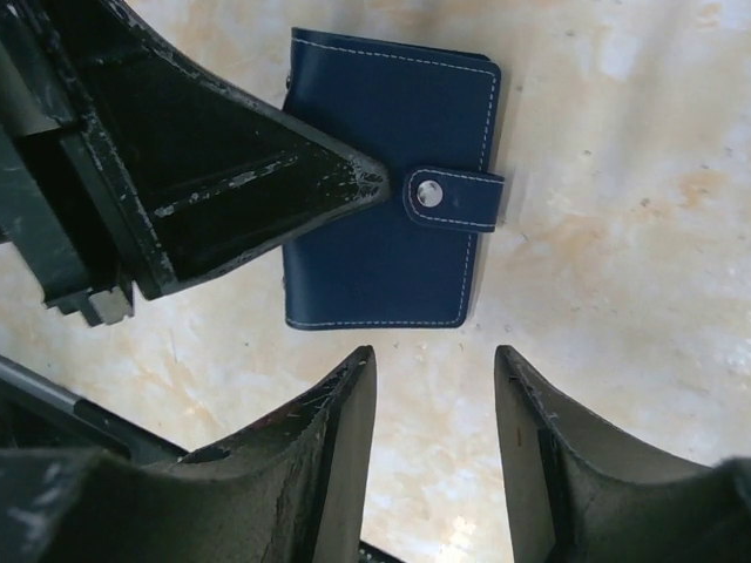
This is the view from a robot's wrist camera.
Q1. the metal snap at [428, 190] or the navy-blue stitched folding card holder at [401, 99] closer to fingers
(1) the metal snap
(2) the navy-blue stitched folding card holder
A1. 1

